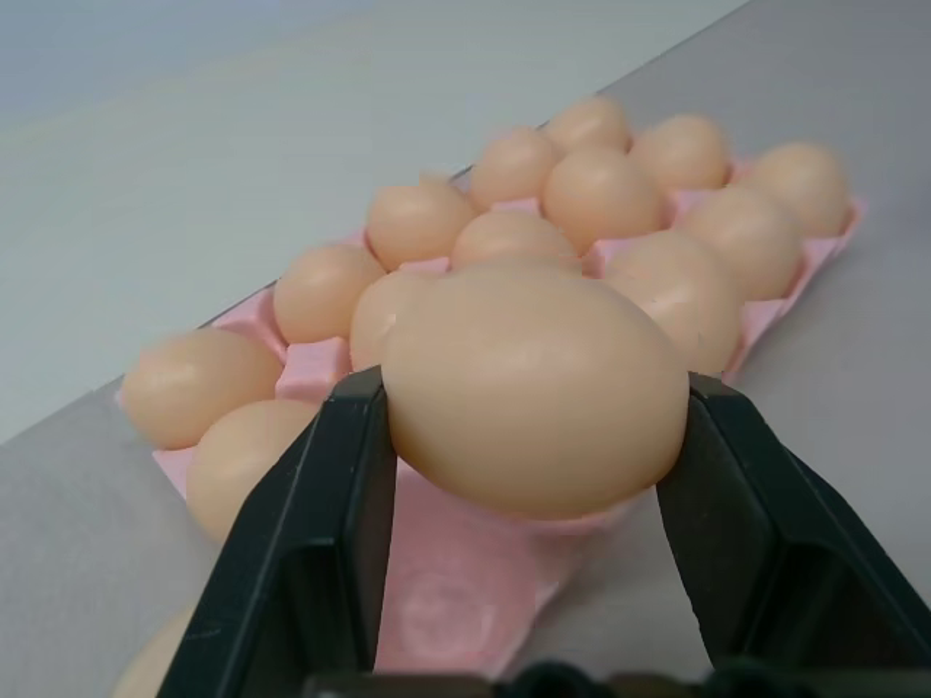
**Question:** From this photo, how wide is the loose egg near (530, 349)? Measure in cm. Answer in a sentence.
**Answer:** Measured across, the loose egg near (530, 349) comes to 4.5 centimetres.

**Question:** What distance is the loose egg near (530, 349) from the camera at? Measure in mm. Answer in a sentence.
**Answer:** The depth of the loose egg near (530, 349) is 78 millimetres.

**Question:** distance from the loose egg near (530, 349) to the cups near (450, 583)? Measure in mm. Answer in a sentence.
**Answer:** The cups near (450, 583) lies at a distance from the loose egg near (530, 349) of about 78 millimetres.

